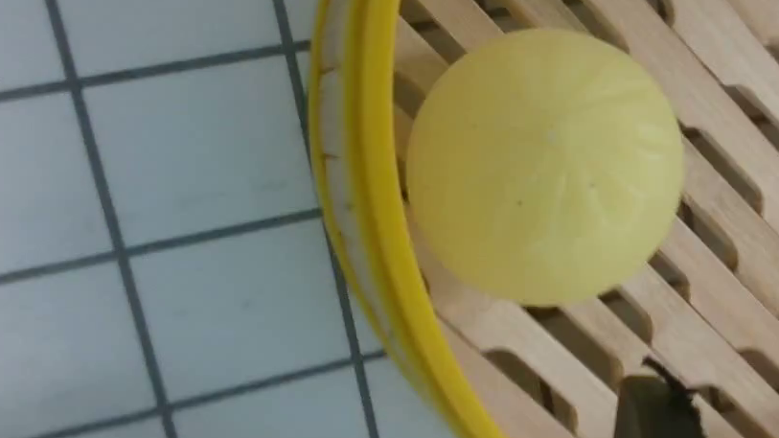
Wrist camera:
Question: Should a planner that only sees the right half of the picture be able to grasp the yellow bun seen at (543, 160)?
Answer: yes

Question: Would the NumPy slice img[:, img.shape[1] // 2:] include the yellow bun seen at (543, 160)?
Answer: yes

